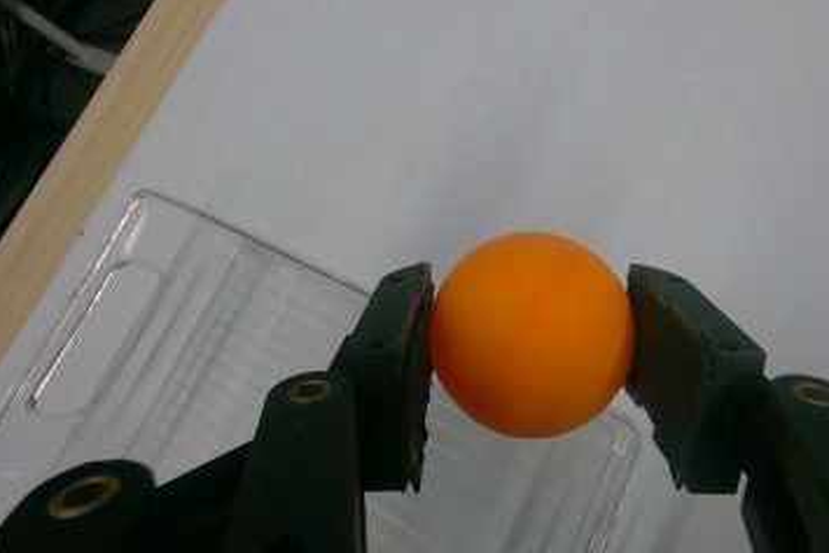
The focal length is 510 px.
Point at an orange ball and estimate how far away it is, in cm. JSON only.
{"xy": [531, 316], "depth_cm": 7.7}
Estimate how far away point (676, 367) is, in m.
0.073
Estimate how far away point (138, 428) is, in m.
0.303
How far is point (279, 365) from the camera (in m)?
0.292
